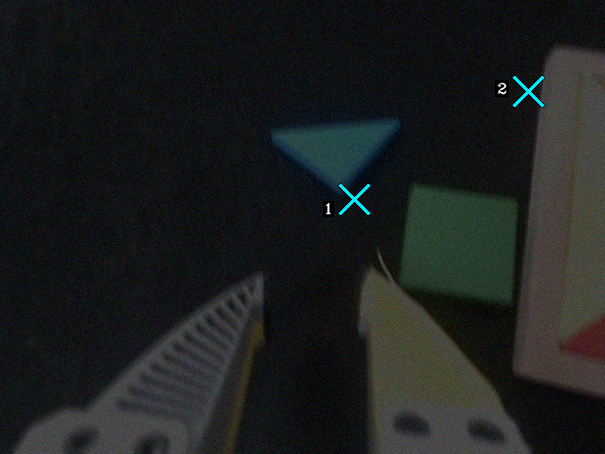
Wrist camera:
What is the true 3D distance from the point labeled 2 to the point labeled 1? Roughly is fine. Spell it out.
seventy-eight millimetres
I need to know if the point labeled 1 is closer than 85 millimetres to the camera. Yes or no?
no
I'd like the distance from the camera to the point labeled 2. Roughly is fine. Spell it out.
one hundred sixty-three millimetres
